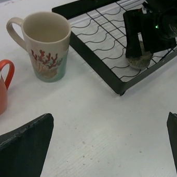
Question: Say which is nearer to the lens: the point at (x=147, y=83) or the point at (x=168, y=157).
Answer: point at (x=168, y=157)

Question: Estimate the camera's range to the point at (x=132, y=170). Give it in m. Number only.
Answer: 0.403

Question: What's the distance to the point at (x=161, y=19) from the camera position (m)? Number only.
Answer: 0.362

